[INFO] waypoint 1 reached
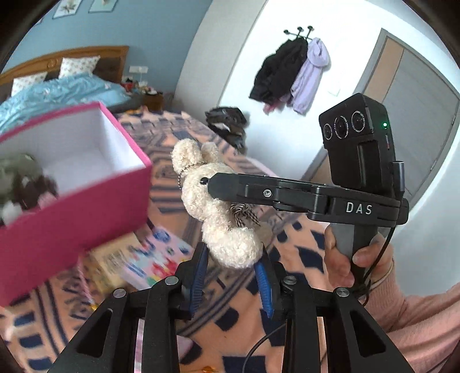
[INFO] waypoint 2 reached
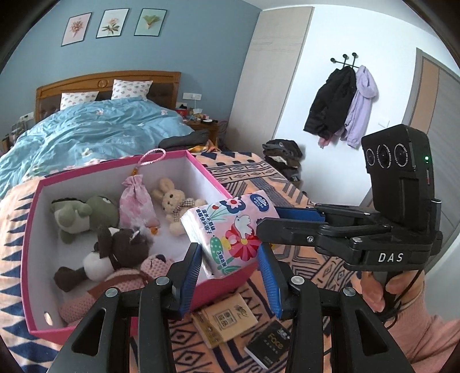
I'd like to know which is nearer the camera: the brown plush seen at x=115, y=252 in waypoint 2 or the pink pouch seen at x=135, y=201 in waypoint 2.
the brown plush
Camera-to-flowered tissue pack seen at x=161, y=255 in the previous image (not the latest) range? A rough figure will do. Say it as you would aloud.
seventeen centimetres
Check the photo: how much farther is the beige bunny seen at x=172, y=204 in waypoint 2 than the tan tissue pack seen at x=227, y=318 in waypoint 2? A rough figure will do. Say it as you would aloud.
eleven centimetres
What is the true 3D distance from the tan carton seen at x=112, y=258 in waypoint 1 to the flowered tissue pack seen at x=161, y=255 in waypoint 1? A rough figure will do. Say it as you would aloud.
six centimetres
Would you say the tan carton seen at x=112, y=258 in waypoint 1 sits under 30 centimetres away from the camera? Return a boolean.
true
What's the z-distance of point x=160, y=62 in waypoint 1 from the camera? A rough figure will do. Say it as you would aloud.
one hundred fifty-six centimetres
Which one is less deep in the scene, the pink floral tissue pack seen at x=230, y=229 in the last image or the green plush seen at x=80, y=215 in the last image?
the pink floral tissue pack
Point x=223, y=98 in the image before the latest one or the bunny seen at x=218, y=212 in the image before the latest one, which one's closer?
the bunny seen at x=218, y=212 in the image before the latest one
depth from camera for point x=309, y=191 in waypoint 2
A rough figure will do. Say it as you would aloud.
one hundred sixty-three centimetres
